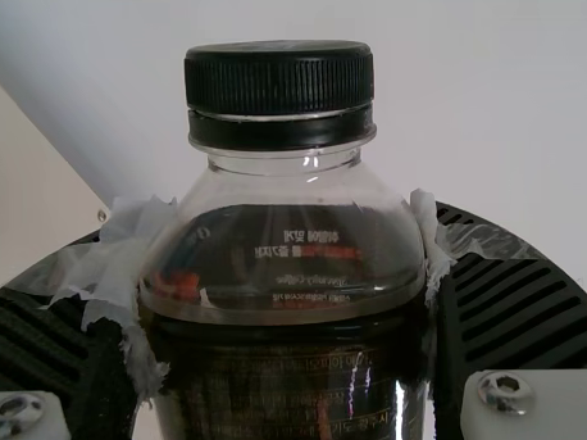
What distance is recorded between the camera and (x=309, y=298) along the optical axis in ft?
0.284

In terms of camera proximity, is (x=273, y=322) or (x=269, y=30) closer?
(x=273, y=322)

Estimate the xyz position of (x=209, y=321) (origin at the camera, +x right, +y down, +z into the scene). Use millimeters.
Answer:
(-14, 17, 88)

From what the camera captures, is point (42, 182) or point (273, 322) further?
point (42, 182)

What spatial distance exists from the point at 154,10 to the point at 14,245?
267 mm

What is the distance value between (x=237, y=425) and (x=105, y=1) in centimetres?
50.9

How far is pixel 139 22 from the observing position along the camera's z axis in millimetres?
515

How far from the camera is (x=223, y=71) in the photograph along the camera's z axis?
9.2 cm

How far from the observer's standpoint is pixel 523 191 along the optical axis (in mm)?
617

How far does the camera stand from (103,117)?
627 mm

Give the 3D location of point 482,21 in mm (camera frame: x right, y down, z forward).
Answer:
(191, -200, 480)

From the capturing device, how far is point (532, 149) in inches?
22.62

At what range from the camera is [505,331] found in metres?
0.080

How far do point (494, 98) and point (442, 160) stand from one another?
99mm

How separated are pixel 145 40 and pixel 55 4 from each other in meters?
0.088

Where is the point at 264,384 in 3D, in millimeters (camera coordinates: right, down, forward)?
(-5, 29, 89)

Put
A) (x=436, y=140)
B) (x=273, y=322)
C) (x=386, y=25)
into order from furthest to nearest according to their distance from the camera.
1. (x=436, y=140)
2. (x=386, y=25)
3. (x=273, y=322)

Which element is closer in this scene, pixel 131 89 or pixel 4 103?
pixel 4 103

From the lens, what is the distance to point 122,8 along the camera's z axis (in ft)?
1.653

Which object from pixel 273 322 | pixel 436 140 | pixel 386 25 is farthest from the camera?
pixel 436 140

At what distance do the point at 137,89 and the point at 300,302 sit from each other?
559 millimetres

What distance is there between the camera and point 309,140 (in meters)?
0.094
